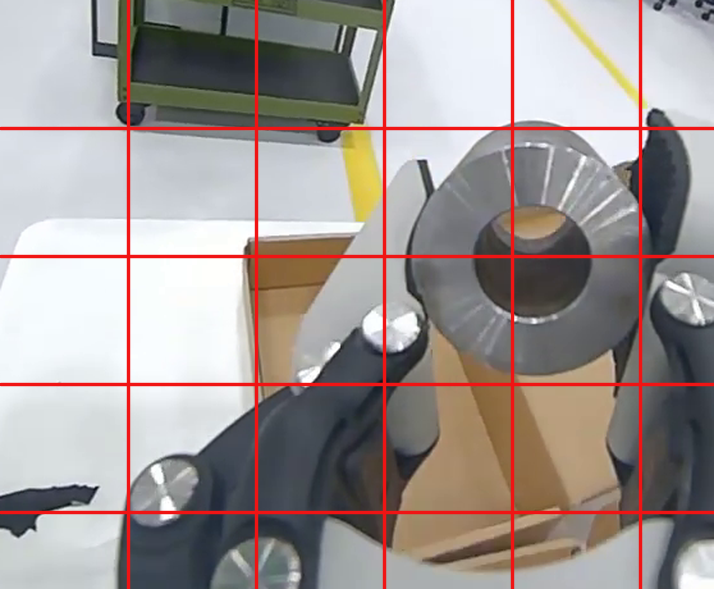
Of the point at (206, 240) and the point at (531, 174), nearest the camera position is the point at (531, 174).
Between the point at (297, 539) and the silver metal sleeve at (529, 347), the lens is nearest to the point at (297, 539).
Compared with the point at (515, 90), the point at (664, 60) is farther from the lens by 52.3 centimetres.
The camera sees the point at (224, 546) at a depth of 7.5 centimetres.
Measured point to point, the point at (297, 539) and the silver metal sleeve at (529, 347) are 4.8 centimetres apart.
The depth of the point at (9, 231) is 148.4 centimetres.
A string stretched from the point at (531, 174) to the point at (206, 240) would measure 65.4 centimetres.
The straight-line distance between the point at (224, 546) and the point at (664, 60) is 335.3 centimetres.
